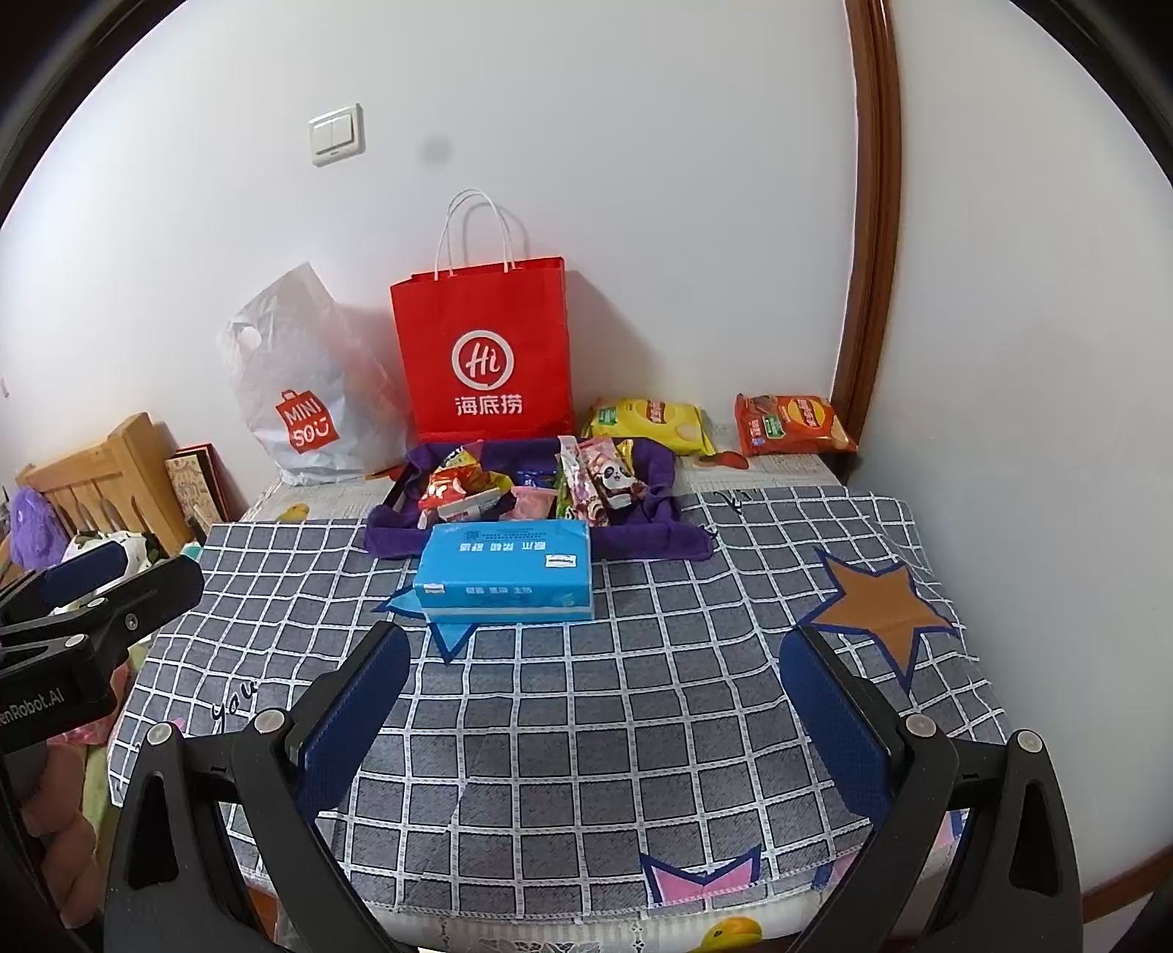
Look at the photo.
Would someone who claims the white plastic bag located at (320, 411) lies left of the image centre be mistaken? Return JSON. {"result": "no"}
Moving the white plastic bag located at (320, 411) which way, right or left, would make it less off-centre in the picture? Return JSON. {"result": "right"}
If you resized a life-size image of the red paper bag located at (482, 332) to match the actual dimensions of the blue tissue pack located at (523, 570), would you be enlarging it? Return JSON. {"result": "no"}
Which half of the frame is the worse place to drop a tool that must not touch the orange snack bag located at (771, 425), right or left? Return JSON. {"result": "right"}
